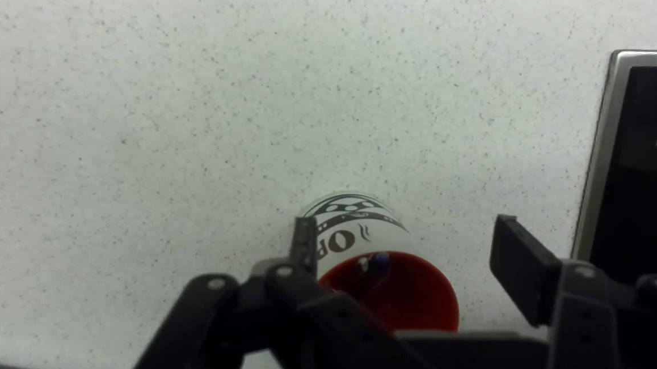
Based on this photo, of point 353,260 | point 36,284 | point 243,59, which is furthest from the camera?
point 36,284

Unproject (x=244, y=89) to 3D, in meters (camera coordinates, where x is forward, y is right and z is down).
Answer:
(0.259, -0.052, -0.059)

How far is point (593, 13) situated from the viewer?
10.76 inches

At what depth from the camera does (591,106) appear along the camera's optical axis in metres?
0.292

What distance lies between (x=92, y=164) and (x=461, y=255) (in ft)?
0.860

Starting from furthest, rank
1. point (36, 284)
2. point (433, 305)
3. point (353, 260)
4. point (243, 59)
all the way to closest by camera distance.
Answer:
1. point (36, 284)
2. point (243, 59)
3. point (433, 305)
4. point (353, 260)

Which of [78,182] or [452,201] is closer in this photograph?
[78,182]

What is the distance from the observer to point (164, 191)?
0.888ft

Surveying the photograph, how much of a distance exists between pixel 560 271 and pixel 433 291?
10.6cm

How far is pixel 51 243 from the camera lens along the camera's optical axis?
27.1 centimetres

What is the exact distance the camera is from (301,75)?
0.856 feet

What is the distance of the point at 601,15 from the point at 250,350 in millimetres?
299

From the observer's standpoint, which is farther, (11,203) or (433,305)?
(11,203)

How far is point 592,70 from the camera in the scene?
0.285 meters

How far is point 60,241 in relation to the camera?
0.890 feet

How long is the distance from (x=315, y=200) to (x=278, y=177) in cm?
3.0

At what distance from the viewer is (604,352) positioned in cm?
8.2

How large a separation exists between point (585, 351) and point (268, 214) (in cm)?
22.2

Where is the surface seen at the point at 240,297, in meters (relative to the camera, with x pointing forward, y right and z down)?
(0.115, -0.024, 0.031)

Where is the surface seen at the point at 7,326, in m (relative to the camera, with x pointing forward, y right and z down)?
(0.283, -0.220, 0.098)

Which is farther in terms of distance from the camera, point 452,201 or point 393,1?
point 452,201

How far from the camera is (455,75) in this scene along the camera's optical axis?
0.897 ft

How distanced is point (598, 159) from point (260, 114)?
24.1cm
